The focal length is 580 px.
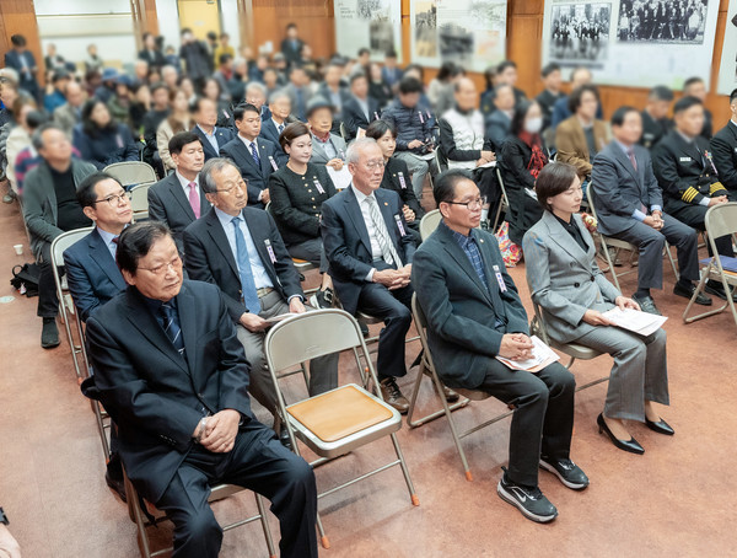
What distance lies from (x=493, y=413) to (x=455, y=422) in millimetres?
265

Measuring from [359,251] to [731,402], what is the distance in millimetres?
2474

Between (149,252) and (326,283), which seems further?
(326,283)

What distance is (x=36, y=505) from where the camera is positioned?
283cm

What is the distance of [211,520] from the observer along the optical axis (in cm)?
209

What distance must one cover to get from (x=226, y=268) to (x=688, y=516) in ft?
8.72

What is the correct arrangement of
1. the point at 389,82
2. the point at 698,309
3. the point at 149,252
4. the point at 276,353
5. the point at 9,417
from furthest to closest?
the point at 698,309 > the point at 9,417 > the point at 276,353 > the point at 149,252 > the point at 389,82

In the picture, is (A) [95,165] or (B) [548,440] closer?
(A) [95,165]

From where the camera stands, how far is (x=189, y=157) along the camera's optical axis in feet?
12.8

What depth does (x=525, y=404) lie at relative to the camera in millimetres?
2689

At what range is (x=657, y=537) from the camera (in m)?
2.55

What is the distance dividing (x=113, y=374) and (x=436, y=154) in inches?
181

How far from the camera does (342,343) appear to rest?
290 centimetres

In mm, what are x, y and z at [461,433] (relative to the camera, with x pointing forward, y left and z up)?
(3301, -528, -877)

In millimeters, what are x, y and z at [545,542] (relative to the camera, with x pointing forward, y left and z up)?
(2543, -778, -1155)

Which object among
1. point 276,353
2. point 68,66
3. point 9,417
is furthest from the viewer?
point 9,417

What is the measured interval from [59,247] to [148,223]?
186 cm

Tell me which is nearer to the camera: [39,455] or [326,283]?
[39,455]

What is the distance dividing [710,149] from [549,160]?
9.07 ft

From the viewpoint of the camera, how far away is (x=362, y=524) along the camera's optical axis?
2684mm

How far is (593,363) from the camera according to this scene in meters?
4.04

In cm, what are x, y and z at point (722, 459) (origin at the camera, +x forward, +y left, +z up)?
(305, -186, -95)

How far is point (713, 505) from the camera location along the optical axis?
2.73m
